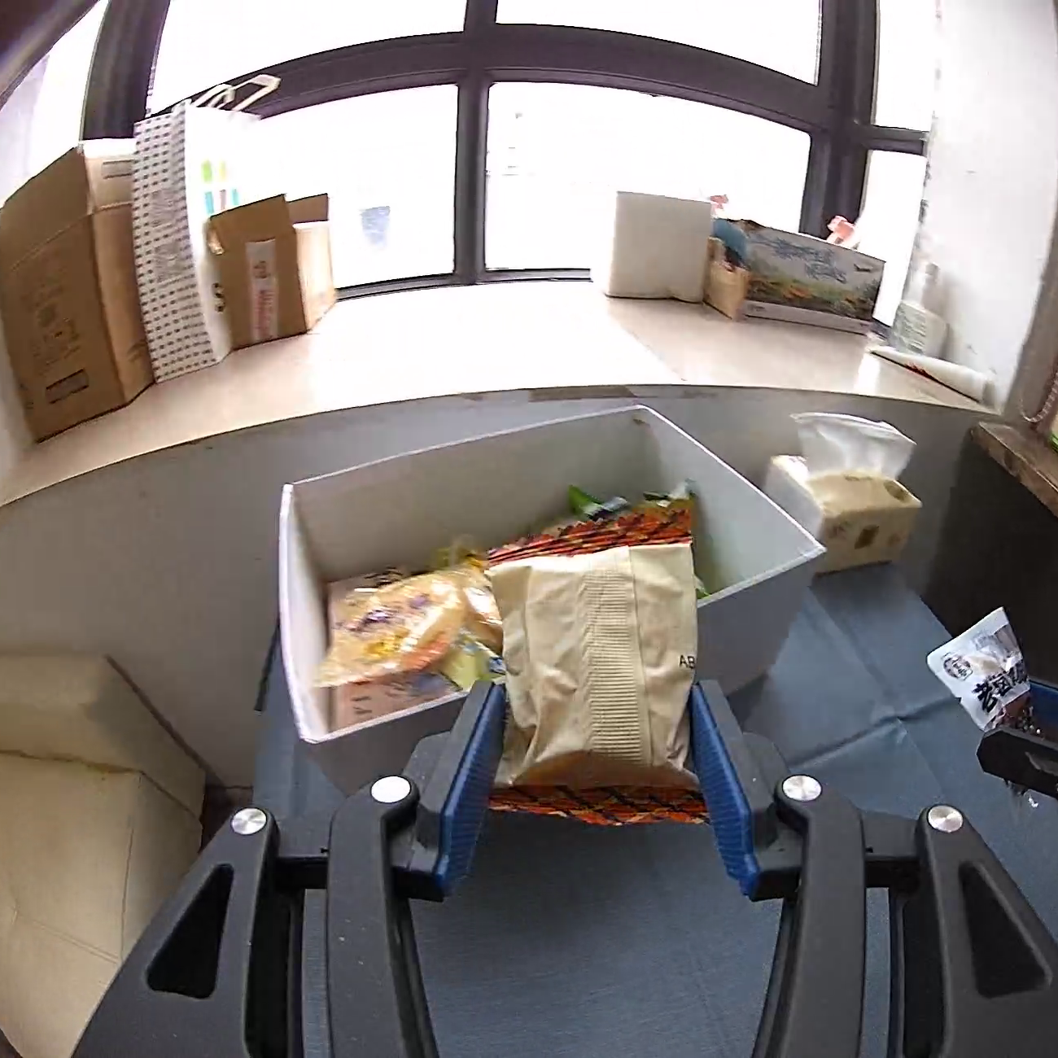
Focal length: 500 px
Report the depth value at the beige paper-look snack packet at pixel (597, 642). Maybe 11.7cm.
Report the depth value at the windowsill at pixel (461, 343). Maybe 49.1cm.
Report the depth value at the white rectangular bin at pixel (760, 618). Maybe 28.0cm.
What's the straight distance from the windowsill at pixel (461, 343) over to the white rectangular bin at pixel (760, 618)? About 42.1cm.
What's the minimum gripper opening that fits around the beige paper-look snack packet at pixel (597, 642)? Roughly 4.6cm.
